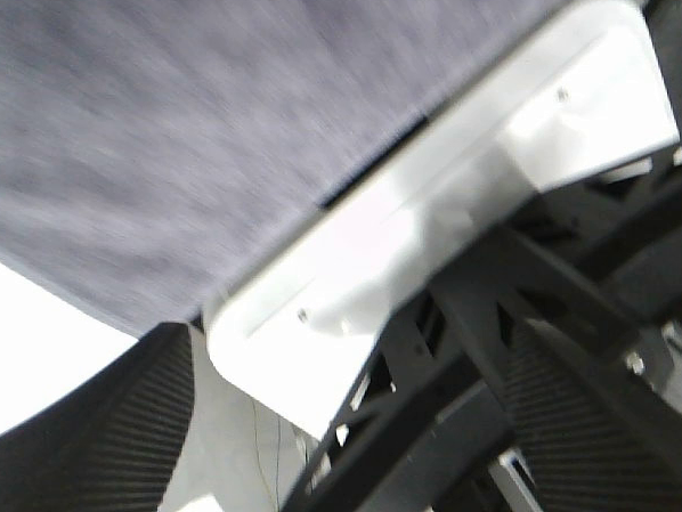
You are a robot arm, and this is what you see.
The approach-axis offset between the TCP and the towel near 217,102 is 8.9 centimetres.
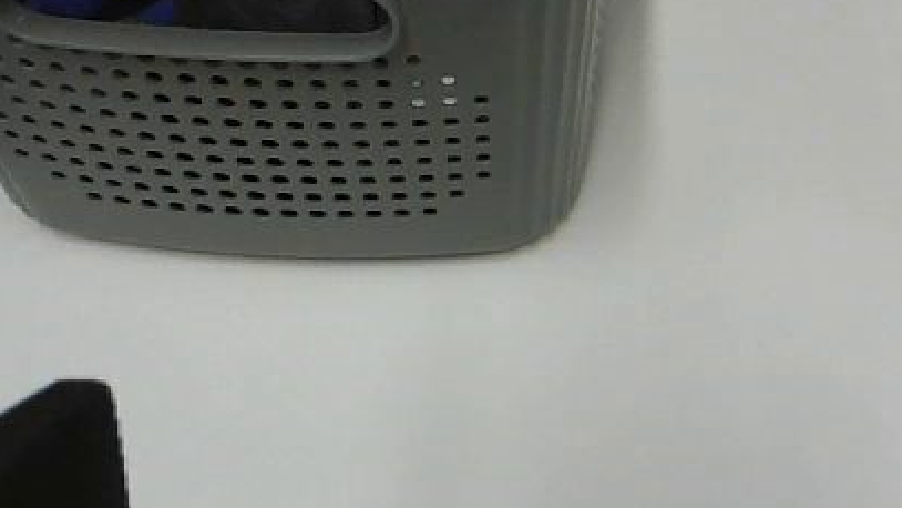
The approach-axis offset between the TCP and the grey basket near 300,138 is 24.2 centimetres.
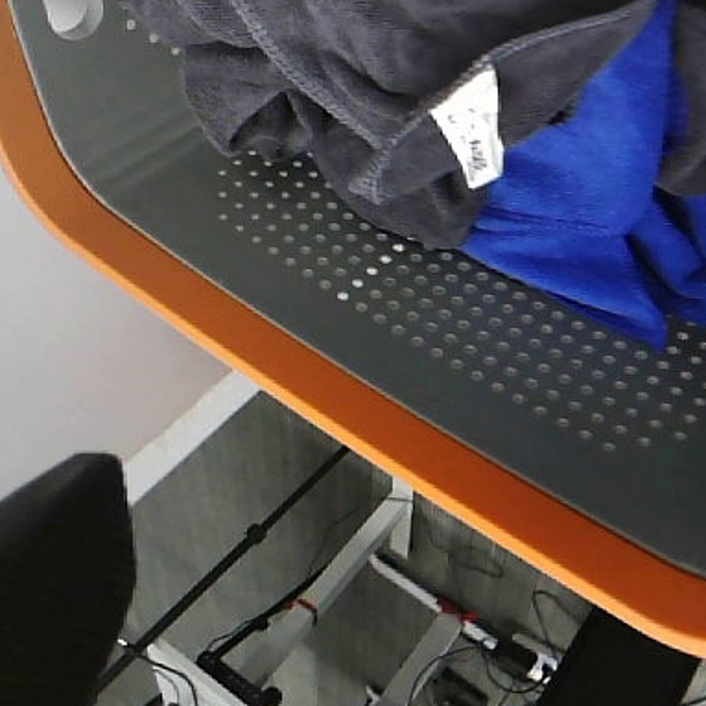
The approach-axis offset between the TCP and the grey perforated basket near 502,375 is 23.7 centimetres.
